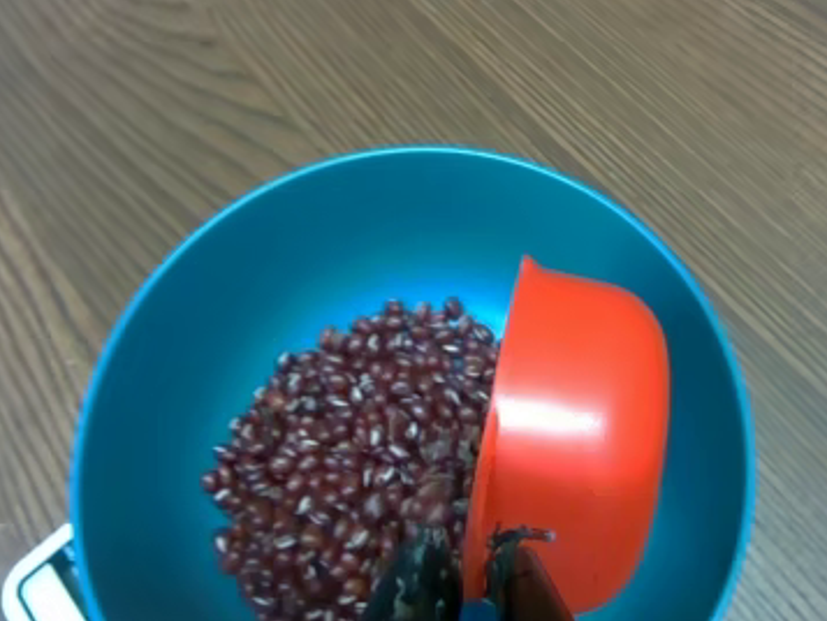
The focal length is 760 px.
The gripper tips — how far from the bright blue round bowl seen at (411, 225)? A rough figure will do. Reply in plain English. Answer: The gap from the gripper tips to the bright blue round bowl is around 16 centimetres.
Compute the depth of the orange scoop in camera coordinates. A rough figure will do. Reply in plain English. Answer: The camera is separated from the orange scoop by 11 centimetres.
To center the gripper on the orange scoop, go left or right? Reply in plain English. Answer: To reach the orange scoop, the hand has to go right.
